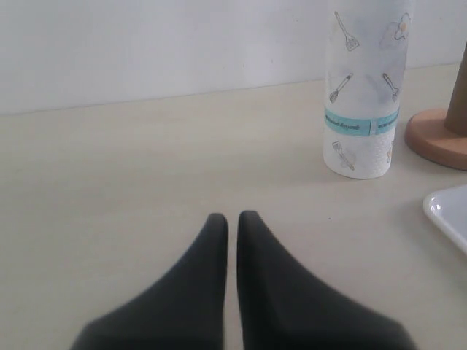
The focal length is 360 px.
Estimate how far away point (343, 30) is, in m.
0.346
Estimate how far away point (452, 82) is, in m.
0.625
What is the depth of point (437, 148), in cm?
42.9
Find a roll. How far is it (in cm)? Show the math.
Pixel: (365, 95)
Opposite edges: (326, 86), (401, 90)
Span in pixels = √((401 − 326)² + (90 − 86)²) = 75 px
Real span ≈ 7.6 cm
Depth = focal length × real span ÷ span in pixels = 360 × 7.6 ÷ 75 = 36.5 cm
